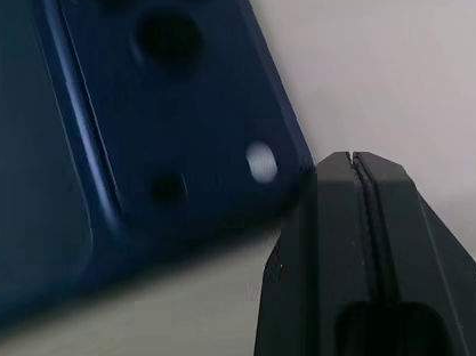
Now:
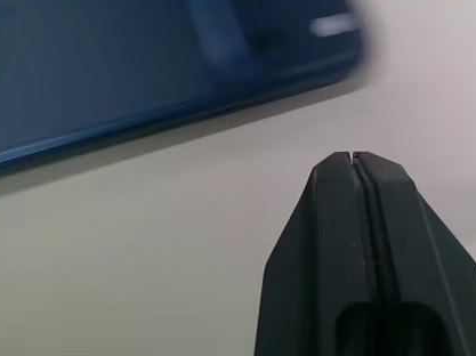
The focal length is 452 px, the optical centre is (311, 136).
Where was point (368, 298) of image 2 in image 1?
on the gripper
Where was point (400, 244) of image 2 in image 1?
on the gripper
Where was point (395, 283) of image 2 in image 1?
on the gripper
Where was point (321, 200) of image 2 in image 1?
on the gripper
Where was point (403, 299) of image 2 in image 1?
on the gripper
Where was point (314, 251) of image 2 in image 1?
on the gripper
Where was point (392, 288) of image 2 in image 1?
on the gripper
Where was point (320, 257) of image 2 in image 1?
on the gripper
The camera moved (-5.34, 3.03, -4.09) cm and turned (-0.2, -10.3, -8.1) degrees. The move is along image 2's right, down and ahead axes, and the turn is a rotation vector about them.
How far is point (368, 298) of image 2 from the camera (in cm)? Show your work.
In image 1: it moves with the camera, so can't triangulate
Depth ≈ 5.9 cm
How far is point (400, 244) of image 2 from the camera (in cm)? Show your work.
In image 1: it moves with the camera, so can't triangulate
Depth ≈ 6.5 cm
